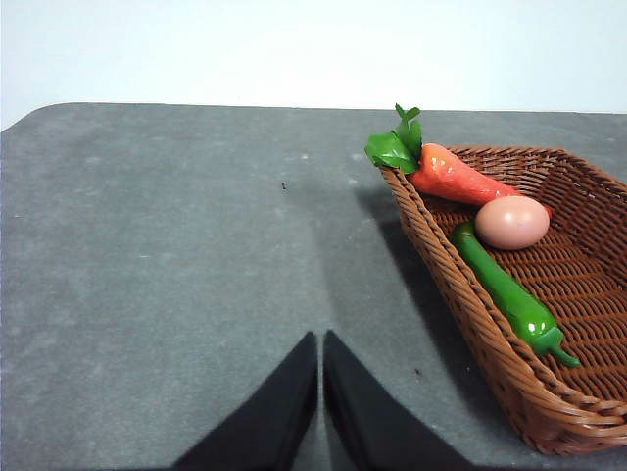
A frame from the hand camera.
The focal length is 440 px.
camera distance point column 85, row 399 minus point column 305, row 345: 13.6 centimetres
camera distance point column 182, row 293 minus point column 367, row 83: -39.7 centimetres
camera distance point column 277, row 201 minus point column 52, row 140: -10.4 centimetres
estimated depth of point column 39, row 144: 54.0 centimetres
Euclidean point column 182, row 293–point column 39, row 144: 35.7 centimetres
